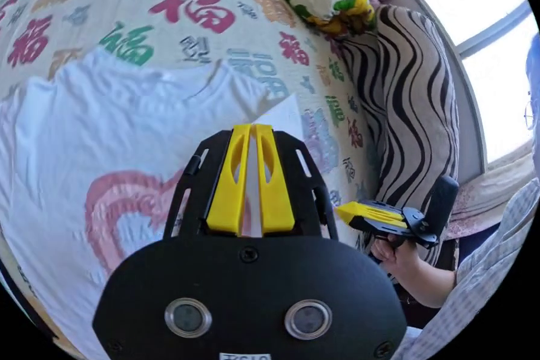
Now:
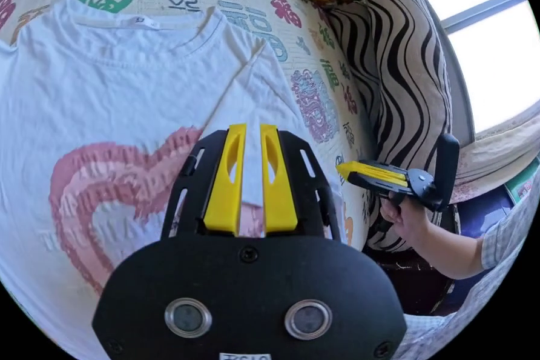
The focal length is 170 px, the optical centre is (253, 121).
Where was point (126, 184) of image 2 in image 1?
[145, 201]
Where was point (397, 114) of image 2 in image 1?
[398, 151]
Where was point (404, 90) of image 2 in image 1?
[406, 127]
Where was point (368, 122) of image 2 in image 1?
[375, 154]
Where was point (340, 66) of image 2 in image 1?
[348, 99]
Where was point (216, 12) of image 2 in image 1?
[223, 64]
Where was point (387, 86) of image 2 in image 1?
[391, 122]
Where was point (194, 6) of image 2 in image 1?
[206, 57]
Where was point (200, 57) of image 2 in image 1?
[208, 107]
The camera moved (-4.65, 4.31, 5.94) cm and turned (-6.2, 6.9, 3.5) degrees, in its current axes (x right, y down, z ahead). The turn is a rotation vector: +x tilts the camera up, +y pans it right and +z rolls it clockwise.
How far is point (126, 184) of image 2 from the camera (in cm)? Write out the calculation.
Same point in image 1: (145, 201)
Lens distortion: too large to triangulate
Depth ≈ 14.7 cm
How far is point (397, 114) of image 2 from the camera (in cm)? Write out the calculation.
Same point in image 1: (398, 151)
Lens distortion: too large to triangulate
Depth ≈ 45.6 cm
